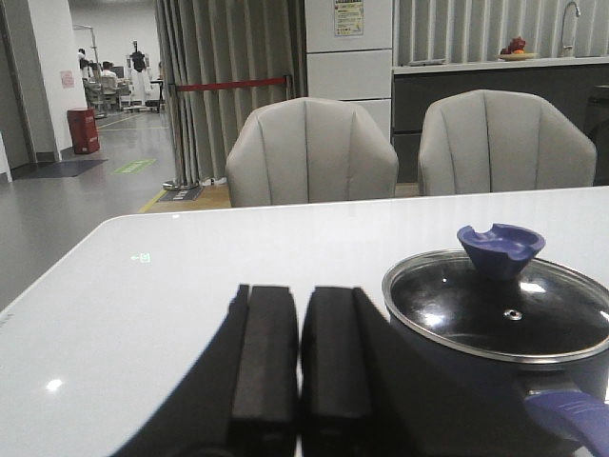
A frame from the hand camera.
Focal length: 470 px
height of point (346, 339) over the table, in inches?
8.4

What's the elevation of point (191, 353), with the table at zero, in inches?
0.0

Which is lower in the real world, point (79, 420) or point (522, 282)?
point (79, 420)

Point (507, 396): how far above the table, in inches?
2.4

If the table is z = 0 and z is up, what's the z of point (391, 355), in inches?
8.5

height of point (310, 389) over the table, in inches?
8.4

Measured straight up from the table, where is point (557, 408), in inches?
3.4

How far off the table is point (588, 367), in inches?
3.2

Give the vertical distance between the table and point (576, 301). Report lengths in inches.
3.6

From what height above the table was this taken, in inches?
10.6

